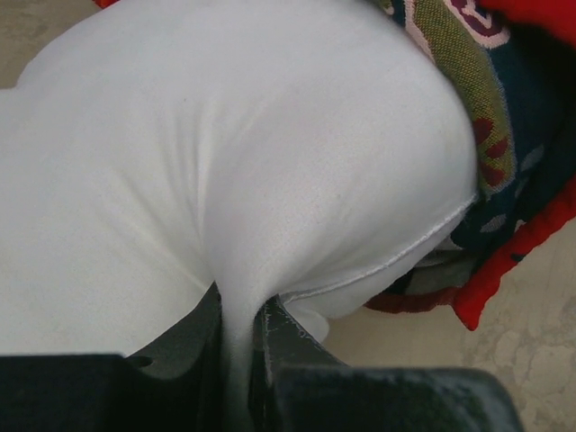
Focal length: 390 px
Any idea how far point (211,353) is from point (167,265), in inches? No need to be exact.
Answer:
The distance of point (211,353) from point (167,265) is about 4 inches.
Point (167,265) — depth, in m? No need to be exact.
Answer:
The z-distance from the camera to point (167,265) is 0.17 meters.
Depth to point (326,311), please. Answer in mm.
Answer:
Point (326,311) has a depth from the camera of 182 millimeters.
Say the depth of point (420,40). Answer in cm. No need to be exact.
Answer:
From the lens, point (420,40) is about 18 centimeters away.
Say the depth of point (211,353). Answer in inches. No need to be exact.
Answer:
The depth of point (211,353) is 3 inches.
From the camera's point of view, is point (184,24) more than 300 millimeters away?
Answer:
no
